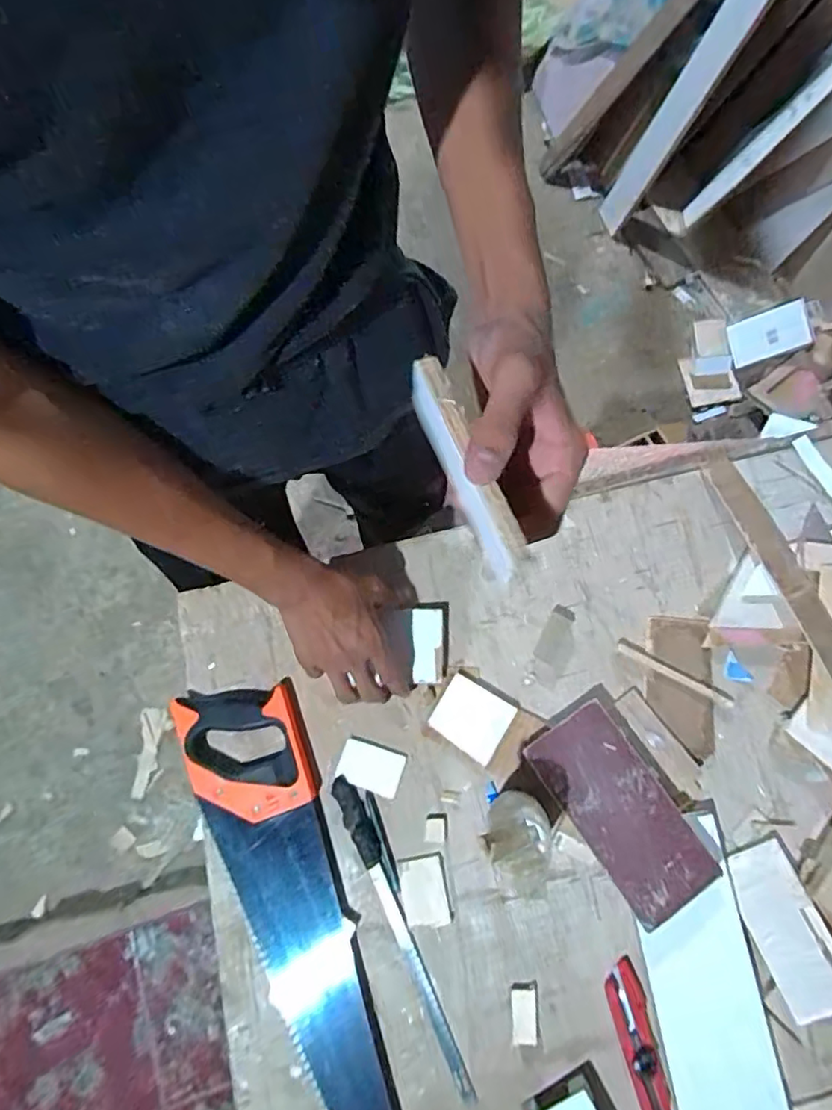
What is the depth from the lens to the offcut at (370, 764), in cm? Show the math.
Edges: (339, 756), (401, 779)
Physical size across the line of sight ≈ 6.8 cm
Size in the image = sqrt((401 - 339)^2 + (779 - 756)^2) = 66 px
Focal length ≈ 600 px
Distance = focal length * physical size / size in the image = 600 * 6.8 / 66 = 61.8 cm
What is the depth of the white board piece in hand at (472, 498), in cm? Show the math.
Edges: (415, 362), (514, 575)
Physical size across the line of sight ≈ 12.7 cm
Size in the image = sqrt((514 - 415)^2 + (575 - 362)^2) = 235 px
Distance = focal length * physical size / size in the image = 600 * 12.7 / 235 = 32.4 cm
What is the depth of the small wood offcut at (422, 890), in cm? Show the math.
Edges: (419, 855), (431, 928)
Physical size across the line of sight ≈ 7.3 cm
Size in the image = sqrt((431 - 419)^2 + (928 - 855)^2) = 74 px
Distance = focal length * physical size / size in the image = 600 * 7.3 / 74 = 59.2 cm
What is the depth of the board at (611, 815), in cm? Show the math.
Edges: (557, 720), (688, 903)
Physical size across the line of sight ≈ 21.5 cm
Size in the image = sqrt((688 - 557)^2 + (903 - 720)^2) = 225 px
Distance = focal length * physical size / size in the image = 600 * 21.5 / 225 = 57.3 cm
